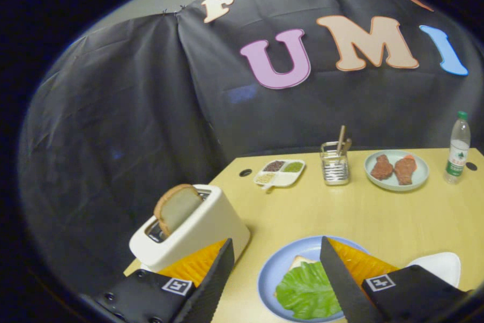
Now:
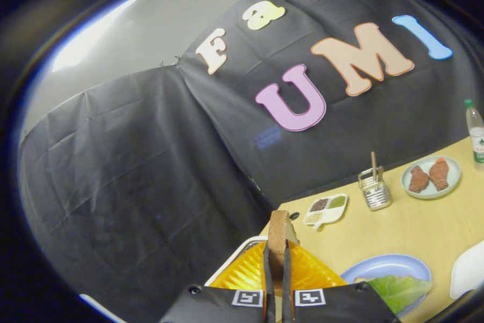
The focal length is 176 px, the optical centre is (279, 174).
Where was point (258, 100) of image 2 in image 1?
[242, 51]
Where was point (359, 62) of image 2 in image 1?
[361, 44]
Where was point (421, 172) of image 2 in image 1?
[387, 162]
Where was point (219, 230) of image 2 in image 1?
[166, 180]
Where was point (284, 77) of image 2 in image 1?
[278, 37]
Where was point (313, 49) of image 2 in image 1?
[320, 20]
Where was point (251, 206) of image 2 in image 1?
[205, 156]
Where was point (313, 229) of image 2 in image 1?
[261, 190]
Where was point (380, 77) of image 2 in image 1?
[377, 63]
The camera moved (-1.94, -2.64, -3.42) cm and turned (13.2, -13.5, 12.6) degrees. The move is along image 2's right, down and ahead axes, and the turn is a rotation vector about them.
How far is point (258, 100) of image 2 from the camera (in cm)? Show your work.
In image 1: (242, 51)
Lens distortion: too large to triangulate
Depth by eye ~ 83.2 cm
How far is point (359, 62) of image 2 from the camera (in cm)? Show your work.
In image 1: (361, 44)
Lens distortion: too large to triangulate
Depth by eye ~ 53.5 cm
